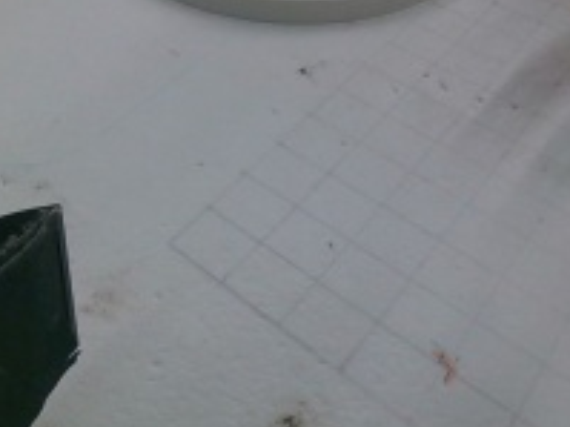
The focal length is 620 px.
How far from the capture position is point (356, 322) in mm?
194

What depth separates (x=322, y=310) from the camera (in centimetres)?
19.7

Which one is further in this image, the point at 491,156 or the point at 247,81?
the point at 247,81

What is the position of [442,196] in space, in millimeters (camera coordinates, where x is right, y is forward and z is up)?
(57, 224, 6)

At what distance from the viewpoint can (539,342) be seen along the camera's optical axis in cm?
19.0

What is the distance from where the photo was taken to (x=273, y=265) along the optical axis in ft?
0.678

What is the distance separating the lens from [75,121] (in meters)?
0.246

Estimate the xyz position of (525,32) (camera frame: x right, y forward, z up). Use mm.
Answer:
(112, 282, 84)

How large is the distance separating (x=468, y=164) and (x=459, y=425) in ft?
0.328

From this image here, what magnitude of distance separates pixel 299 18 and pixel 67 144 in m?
0.118

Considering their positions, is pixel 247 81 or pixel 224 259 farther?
pixel 247 81

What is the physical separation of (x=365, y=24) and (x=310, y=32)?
0.026m

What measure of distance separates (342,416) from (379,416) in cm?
1.1

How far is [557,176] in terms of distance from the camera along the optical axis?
23.1 cm

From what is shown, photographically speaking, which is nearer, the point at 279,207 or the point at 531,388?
the point at 531,388

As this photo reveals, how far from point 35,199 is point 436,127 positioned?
0.153 m

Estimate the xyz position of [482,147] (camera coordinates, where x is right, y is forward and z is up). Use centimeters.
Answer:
(7.7, 23.9, 2.6)

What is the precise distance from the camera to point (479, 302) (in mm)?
199

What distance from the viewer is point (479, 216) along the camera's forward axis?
0.718 ft

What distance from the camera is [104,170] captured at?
0.758 ft

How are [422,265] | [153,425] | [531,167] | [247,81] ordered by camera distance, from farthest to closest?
[247,81] → [531,167] → [422,265] → [153,425]

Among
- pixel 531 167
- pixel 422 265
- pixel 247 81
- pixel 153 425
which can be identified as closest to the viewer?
pixel 153 425

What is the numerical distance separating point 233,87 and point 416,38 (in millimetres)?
88
